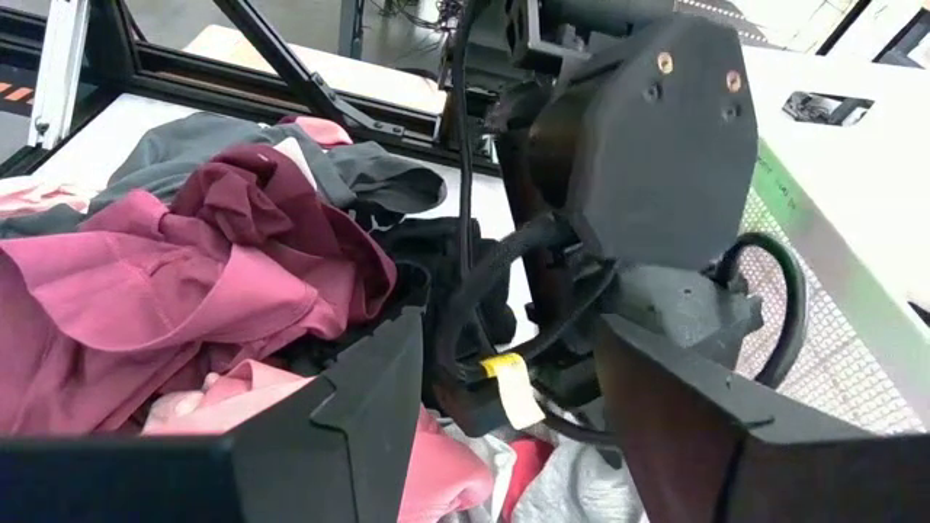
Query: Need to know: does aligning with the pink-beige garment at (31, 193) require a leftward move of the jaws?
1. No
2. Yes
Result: 2.
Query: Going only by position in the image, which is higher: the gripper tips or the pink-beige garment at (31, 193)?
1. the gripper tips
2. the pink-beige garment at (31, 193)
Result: 2.
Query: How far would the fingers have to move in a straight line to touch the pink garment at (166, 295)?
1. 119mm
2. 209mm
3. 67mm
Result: 2.
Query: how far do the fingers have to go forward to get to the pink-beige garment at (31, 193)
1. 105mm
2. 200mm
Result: 2.
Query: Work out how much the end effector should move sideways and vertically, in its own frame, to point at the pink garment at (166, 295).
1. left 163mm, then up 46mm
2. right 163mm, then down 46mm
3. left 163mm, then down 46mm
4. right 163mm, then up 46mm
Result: 3.
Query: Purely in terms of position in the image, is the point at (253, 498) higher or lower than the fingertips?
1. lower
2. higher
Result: 1.
